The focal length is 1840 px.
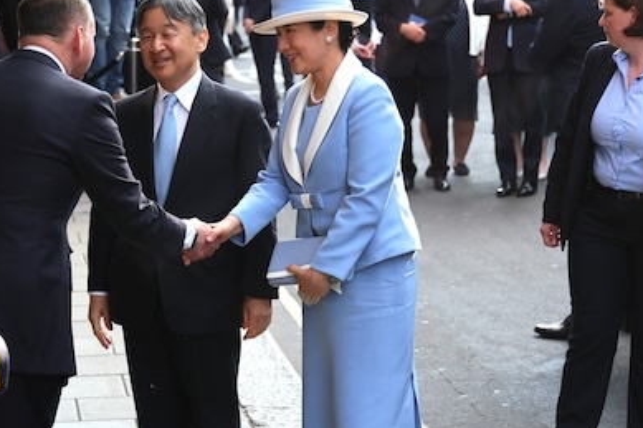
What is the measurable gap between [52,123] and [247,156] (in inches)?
36.6

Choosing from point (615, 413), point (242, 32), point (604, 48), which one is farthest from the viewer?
point (242, 32)

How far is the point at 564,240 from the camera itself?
257 inches

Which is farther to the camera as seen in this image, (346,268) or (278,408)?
(278,408)

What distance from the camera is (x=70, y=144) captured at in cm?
475

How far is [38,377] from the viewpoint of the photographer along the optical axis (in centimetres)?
484

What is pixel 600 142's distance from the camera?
6.37 meters

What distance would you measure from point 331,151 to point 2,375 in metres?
1.83

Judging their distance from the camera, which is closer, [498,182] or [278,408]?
[278,408]

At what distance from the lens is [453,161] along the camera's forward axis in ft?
48.0

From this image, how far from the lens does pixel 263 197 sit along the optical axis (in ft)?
17.8

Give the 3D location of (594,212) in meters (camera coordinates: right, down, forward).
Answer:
(0.94, -0.01, 6.40)

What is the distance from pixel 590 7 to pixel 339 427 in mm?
6574

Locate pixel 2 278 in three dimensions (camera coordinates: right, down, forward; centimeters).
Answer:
(-82, 17, 472)

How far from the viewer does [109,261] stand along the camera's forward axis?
5.62m

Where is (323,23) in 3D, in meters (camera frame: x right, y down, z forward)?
(0.00, -0.55, 5.29)

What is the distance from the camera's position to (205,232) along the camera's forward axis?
521 cm

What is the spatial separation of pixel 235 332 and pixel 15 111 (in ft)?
3.86

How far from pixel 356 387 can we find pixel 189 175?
803 millimetres

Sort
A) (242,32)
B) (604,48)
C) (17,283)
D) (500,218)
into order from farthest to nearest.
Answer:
(242,32) > (500,218) > (604,48) > (17,283)

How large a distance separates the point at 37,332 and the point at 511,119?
8810 mm

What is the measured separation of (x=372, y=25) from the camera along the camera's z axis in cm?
1443

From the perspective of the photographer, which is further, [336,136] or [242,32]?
[242,32]
